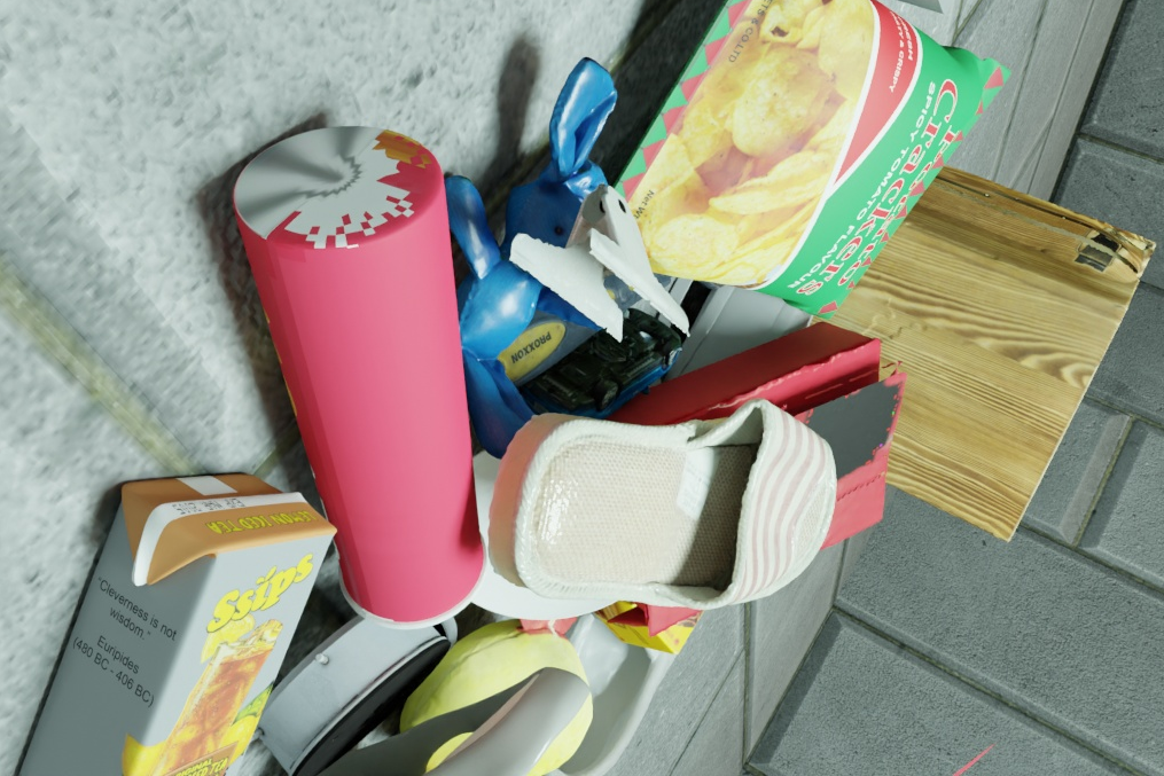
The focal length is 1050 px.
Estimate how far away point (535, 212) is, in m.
0.450
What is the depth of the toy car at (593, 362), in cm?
61.6
